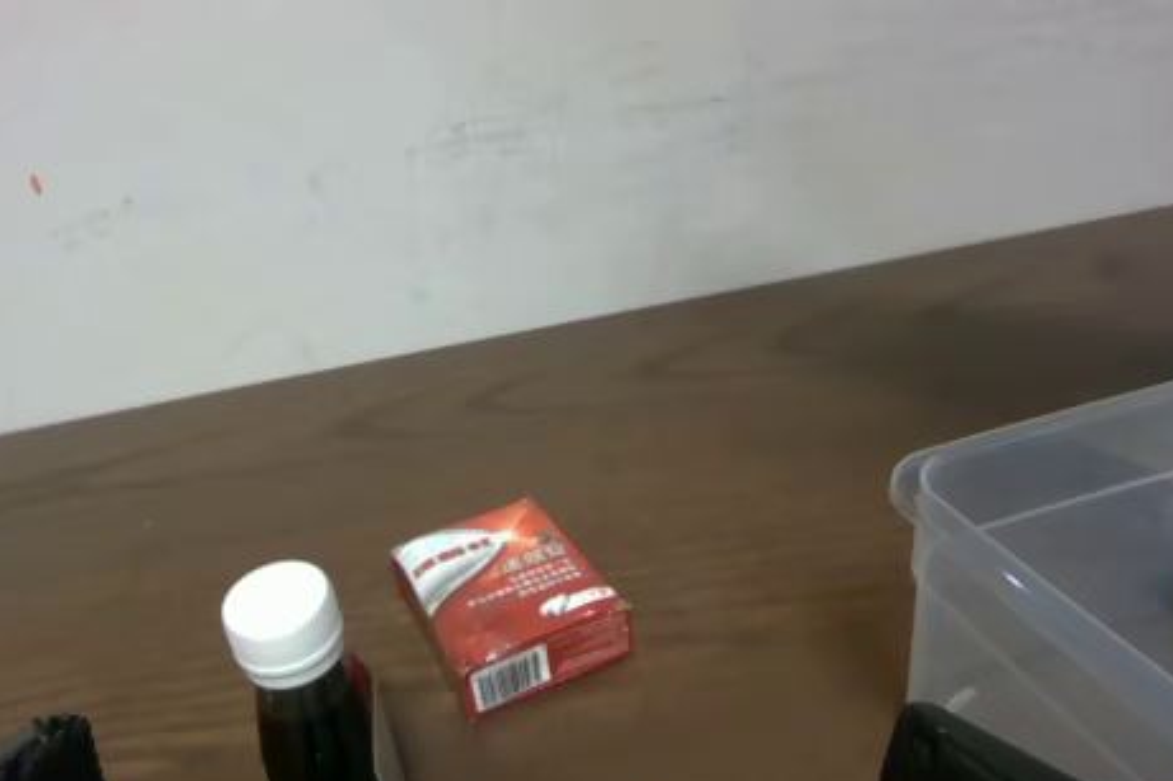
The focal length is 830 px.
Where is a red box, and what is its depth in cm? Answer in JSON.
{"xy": [520, 611], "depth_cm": 31.6}
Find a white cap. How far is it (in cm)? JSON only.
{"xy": [281, 611], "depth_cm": 22.0}
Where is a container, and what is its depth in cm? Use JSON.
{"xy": [1072, 510], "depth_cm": 27.7}
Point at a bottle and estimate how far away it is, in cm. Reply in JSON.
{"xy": [332, 761], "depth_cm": 23.1}
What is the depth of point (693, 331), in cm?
57.9
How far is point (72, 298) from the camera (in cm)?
56.9
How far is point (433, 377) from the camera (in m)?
0.577
